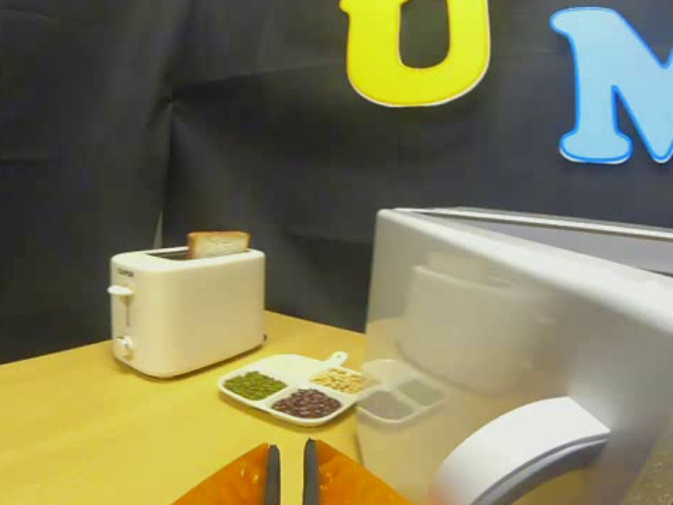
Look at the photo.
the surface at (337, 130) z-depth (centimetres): 81.2
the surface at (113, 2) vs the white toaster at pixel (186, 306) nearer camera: white toaster at pixel (186, 306)
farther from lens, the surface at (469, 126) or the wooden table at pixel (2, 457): surface at (469, 126)
